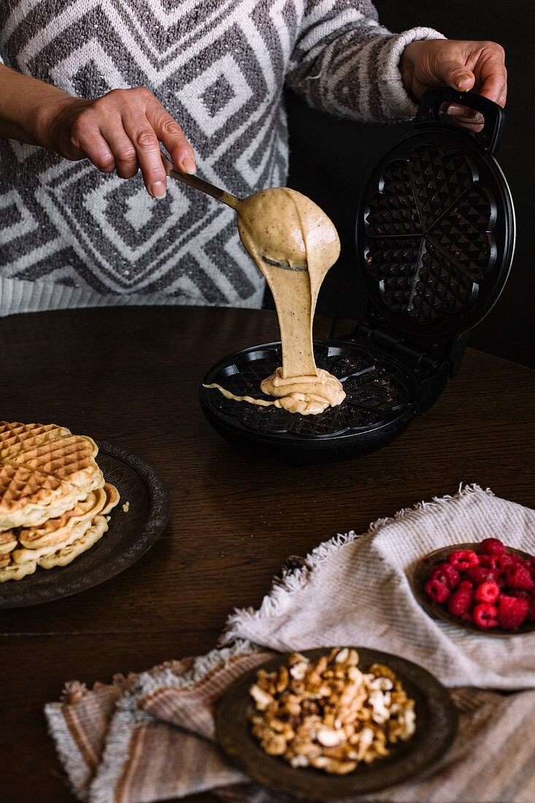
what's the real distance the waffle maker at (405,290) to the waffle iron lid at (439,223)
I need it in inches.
Roughly 3.2 in in a straight line.
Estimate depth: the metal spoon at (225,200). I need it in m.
I'd estimate 1.004 m.
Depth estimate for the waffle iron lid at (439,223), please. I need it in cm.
Depth: 102.8 cm.
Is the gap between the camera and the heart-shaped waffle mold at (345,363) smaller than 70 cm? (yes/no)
no
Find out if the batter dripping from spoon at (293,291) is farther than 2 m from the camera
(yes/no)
no
